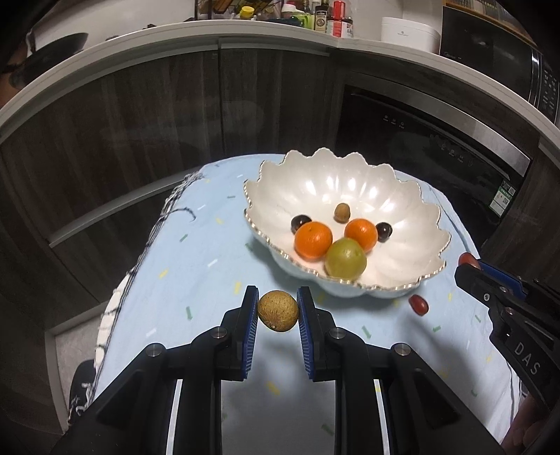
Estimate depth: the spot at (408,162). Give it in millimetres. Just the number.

498

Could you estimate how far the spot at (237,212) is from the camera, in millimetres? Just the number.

328

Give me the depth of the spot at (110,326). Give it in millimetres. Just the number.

183

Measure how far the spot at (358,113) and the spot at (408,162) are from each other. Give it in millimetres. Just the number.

221

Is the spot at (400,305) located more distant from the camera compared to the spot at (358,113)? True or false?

false

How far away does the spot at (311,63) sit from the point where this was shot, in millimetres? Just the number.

475

